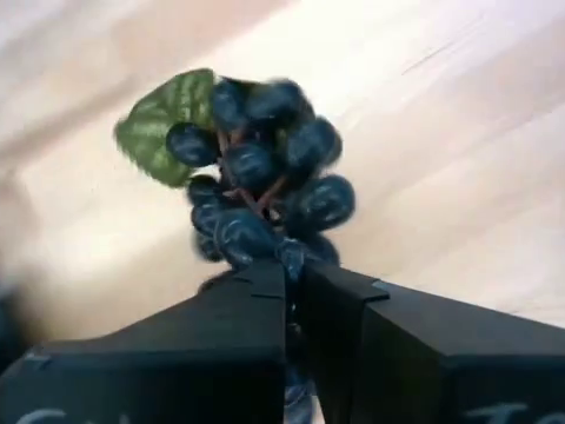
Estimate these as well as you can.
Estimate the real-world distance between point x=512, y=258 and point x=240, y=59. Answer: 7.9 in
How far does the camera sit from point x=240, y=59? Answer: 8.9 in
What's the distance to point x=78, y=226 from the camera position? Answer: 9.0 in
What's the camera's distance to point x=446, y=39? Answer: 9.1 in
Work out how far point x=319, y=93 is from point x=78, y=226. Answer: 6.7 in
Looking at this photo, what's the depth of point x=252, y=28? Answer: 8.9 in
